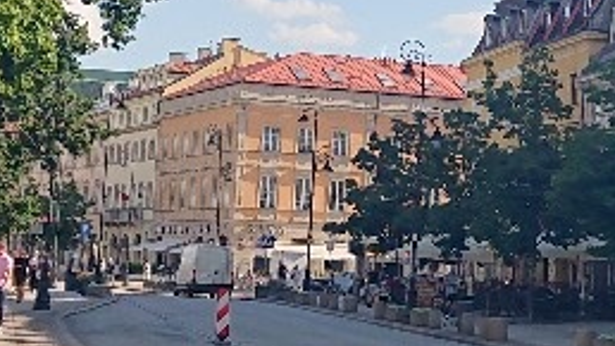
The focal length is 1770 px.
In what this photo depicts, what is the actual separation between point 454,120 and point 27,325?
25.1 metres

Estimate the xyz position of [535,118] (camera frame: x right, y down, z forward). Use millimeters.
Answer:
(7647, -1838, 59254)

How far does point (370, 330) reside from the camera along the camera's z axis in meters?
51.8

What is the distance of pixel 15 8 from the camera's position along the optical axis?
36.0 meters

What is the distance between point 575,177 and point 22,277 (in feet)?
80.5

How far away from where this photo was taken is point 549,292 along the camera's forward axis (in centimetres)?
6153

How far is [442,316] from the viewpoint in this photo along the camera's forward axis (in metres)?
56.0

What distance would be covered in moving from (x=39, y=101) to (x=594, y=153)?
15490mm

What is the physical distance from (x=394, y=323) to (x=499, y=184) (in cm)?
568

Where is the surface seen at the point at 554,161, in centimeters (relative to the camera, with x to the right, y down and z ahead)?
(801, -38, 5730)

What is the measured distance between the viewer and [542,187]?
57.5m

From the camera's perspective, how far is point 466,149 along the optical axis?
214 ft

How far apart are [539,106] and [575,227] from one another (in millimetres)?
6275

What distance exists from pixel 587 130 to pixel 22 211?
17.0 m

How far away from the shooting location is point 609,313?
60.4m

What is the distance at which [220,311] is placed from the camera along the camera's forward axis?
129ft

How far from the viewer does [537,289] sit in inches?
2412

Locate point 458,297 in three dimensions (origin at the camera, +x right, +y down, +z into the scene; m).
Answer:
(5.40, 4.42, 63.15)
